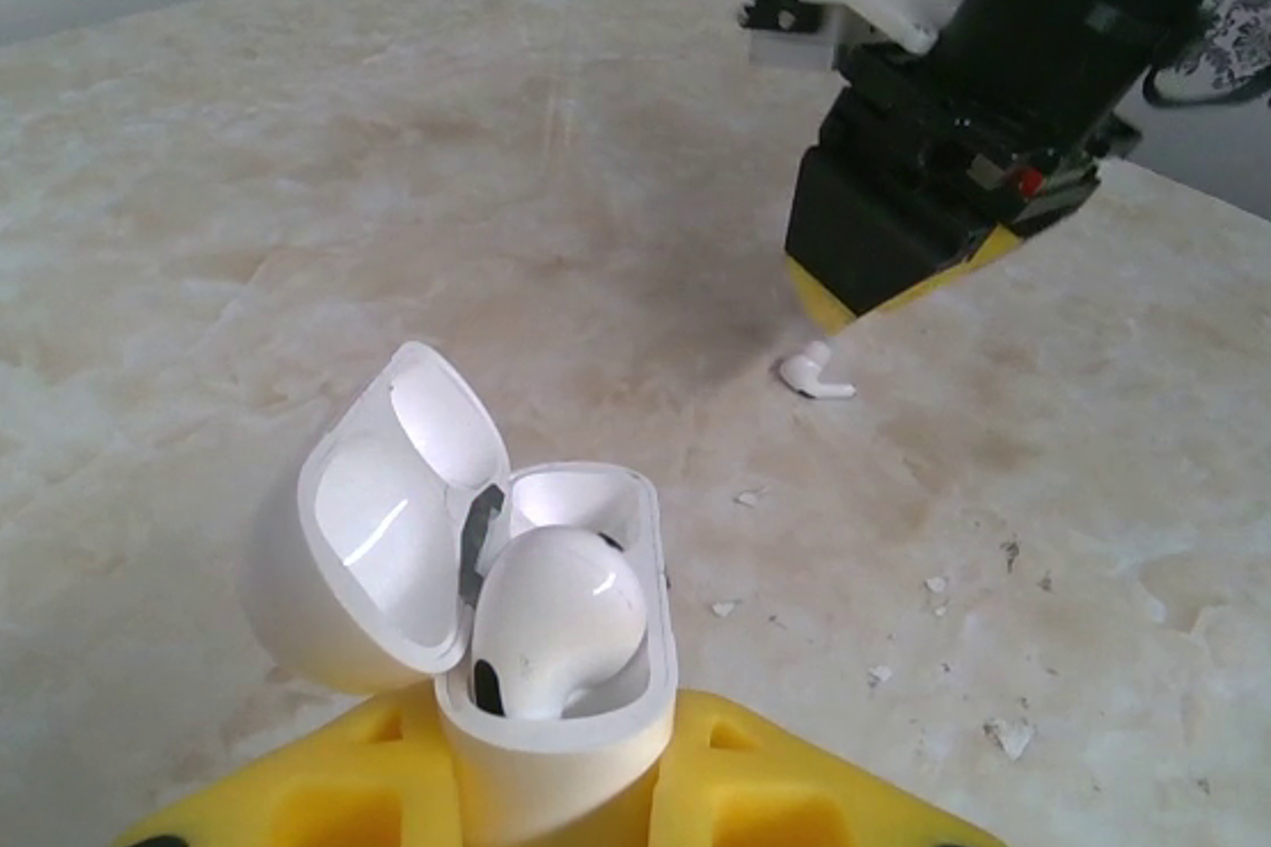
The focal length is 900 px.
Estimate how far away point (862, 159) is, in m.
0.295
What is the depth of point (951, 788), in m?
0.270
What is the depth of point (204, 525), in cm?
30.3
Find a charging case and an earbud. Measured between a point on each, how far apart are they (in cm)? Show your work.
Charging case: at (379, 536), depth ≈ 8.1 cm
Earbud: at (562, 605), depth ≈ 7.6 cm
Gap across the image ≈ 1.7 cm
Depth gap = 8.1 − 7.6 = 0.5 cm
Distance = √(gap across the image² + depth gap²) = √(1.7² + 0.5²) = 1.8 cm
